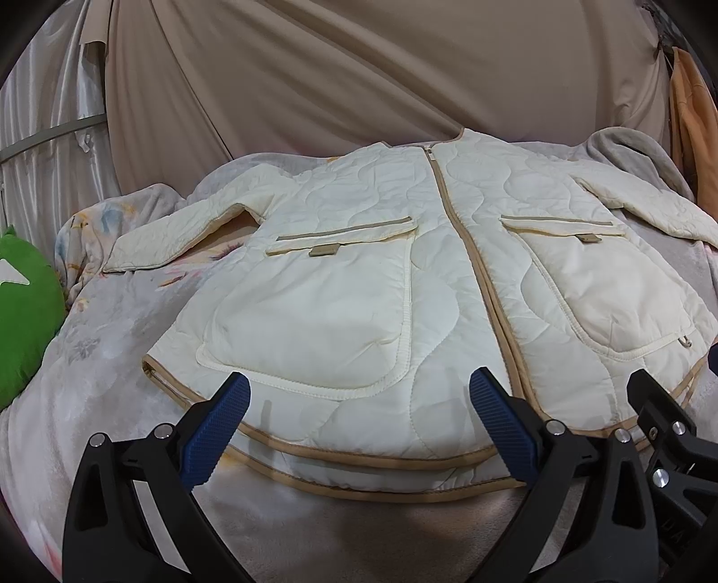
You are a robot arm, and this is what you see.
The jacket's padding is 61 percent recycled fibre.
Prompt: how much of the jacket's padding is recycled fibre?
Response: The padding is 61 percent recycled fibre.

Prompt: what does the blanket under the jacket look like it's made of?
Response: It looks like a soft, plush fleece fabric.

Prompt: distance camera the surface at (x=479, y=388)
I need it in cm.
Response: 9.8 cm

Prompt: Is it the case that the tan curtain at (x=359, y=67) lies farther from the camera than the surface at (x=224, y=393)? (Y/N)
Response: Y

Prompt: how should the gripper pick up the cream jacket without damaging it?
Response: Pinch a fold of the fabric gently and lift slowly, keeping clear of the zipper.

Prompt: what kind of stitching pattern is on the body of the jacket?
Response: wavy, curved quilting

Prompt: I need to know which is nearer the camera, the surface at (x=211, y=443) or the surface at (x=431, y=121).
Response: The surface at (x=211, y=443)

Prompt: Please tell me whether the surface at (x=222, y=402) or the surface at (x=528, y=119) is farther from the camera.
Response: The surface at (x=528, y=119)

